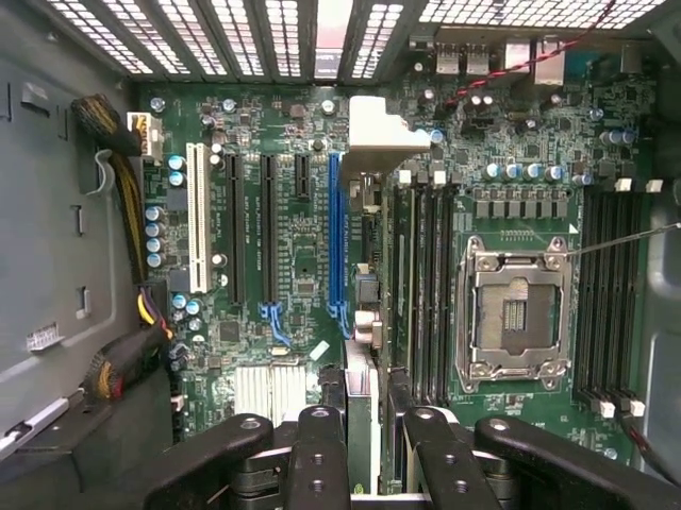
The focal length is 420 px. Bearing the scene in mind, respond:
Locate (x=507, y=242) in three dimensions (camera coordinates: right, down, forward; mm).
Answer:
(106, -11, 265)

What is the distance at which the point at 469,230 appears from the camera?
0.262 metres

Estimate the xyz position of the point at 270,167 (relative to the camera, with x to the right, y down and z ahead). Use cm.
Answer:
(-3.9, -5.4, 24.1)

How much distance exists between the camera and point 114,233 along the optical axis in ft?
0.735

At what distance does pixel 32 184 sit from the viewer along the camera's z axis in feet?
0.525

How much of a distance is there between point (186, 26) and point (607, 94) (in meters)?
0.249

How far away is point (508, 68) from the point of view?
22.8cm

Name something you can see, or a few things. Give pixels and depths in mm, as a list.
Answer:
- gpu [363, 408]: 129 mm
- motherboard [277, 352]: 258 mm
- CPU socket [513, 320]: 267 mm

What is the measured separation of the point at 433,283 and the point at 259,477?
0.186 meters

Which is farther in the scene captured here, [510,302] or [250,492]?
[510,302]

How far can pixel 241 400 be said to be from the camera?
0.833 ft

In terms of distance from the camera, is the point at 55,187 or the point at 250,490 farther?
the point at 55,187

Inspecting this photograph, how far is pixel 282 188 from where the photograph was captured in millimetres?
252

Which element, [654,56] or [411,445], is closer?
[411,445]

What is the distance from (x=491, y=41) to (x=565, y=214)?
0.112 metres

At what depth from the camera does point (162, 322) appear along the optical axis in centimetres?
20.9

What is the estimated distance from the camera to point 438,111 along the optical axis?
25.1 cm

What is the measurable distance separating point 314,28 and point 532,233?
17.9 centimetres
